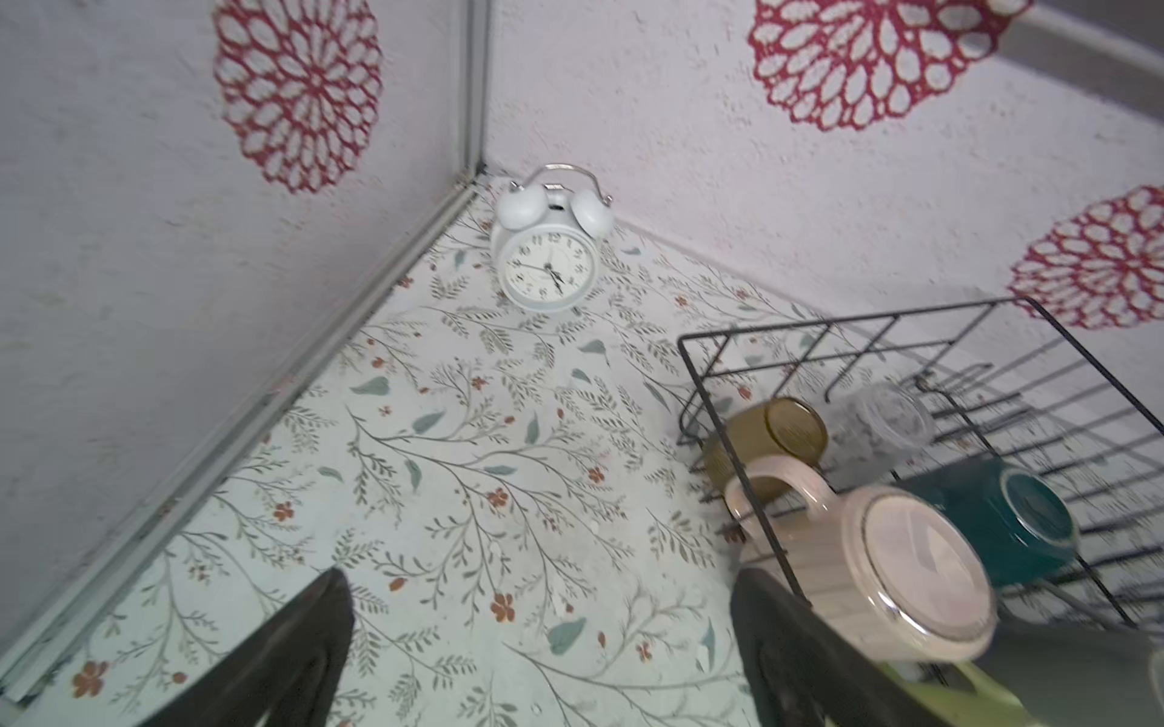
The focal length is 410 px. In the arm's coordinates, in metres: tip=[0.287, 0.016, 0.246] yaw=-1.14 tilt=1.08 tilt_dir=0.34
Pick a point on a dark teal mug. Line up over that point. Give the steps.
Dark teal mug: pixel (996, 501)
Where the gripper would land: (495, 637)
Error right in the picture ≈ 0.304 m
Error up in the picture ≈ 0.065 m
Picture right, in the arm's axes = (cos(yaw), sin(yaw)) = (cos(-1.14), sin(-1.14)) = (0.418, -0.909)
Picture up, in the arm's axes = (-sin(yaw), cos(yaw)) = (0.909, 0.418)
Move = error right * picture right + error up * picture up = 0.304 * (0.418, -0.909) + 0.065 * (0.909, 0.418) = (0.186, -0.249) m
Goal = tip + move = (0.287, 0.016) + (0.186, -0.249) = (0.473, -0.233) m
Distance to move = sqrt(0.186^2 + (-0.249)^2) = 0.311 m
Lined up already (within 0.02 m)? 0.311 >= 0.02, so no
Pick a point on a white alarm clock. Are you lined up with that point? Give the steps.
White alarm clock: pixel (551, 225)
Where the gripper would land: (495, 637)
Error right in the picture ≈ 0.020 m
Error up in the picture ≈ 0.283 m
Picture right, in the arm's axes = (cos(yaw), sin(yaw)) = (cos(-1.14), sin(-1.14)) = (0.418, -0.909)
Picture up, in the arm's axes = (-sin(yaw), cos(yaw)) = (0.909, 0.418)
Move = error right * picture right + error up * picture up = 0.020 * (0.418, -0.909) + 0.283 * (0.909, 0.418) = (0.266, 0.100) m
Goal = tip + move = (0.287, 0.016) + (0.266, 0.100) = (0.553, 0.116) m
Distance to move = sqrt(0.266^2 + 0.100^2) = 0.284 m
Lined up (within 0.02 m)? 0.284 >= 0.02, so no
